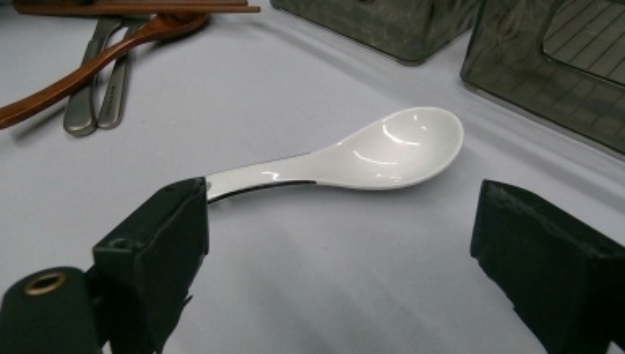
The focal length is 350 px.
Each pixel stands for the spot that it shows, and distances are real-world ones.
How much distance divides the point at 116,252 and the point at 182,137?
145mm

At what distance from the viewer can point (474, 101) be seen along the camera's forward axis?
0.196 meters

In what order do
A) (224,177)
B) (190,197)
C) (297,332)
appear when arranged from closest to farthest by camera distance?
(190,197) < (297,332) < (224,177)

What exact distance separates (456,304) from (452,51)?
16.7 cm

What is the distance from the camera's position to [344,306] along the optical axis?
0.422 feet

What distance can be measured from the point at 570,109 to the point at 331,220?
12.5cm

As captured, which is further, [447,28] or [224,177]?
[447,28]

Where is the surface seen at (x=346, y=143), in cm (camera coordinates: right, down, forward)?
(1.6, -1.6, 16.7)

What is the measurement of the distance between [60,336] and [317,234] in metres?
0.108

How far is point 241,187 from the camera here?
0.152 metres

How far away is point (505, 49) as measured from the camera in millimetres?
174

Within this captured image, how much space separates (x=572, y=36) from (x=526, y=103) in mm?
86

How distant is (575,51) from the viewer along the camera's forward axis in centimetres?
21.3

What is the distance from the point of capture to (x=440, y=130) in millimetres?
155

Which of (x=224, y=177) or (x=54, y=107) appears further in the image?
(x=54, y=107)

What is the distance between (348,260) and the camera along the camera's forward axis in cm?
14.0

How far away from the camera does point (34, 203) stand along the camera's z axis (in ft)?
0.564

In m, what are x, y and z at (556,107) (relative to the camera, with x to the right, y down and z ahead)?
(0.118, -0.034, 0.172)

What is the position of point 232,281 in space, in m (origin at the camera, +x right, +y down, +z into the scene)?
(-0.031, 0.041, 0.138)

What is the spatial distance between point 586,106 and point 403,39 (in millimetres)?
100

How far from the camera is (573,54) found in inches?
8.29

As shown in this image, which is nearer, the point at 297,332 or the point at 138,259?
the point at 138,259

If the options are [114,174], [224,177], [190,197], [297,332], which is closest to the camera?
[190,197]
